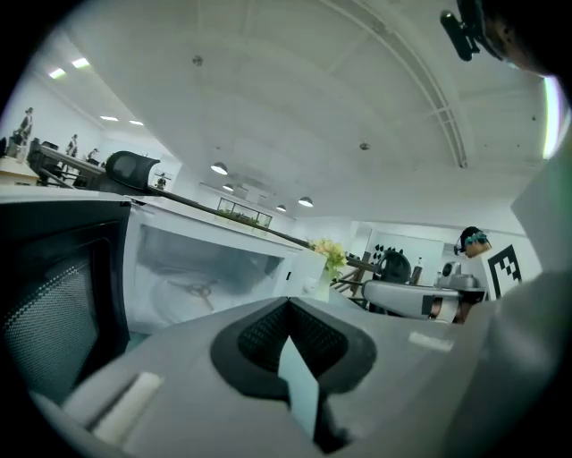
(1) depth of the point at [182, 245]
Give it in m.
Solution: approximately 0.376 metres
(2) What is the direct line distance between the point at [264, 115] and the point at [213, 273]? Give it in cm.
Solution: approximately 312.3 centimetres
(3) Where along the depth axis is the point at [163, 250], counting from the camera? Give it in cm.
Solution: approximately 33.3 centimetres
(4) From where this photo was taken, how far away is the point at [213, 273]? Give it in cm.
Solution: approximately 44.2 centimetres
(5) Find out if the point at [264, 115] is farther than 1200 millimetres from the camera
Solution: yes
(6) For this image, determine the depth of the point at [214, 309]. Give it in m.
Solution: approximately 0.272 metres
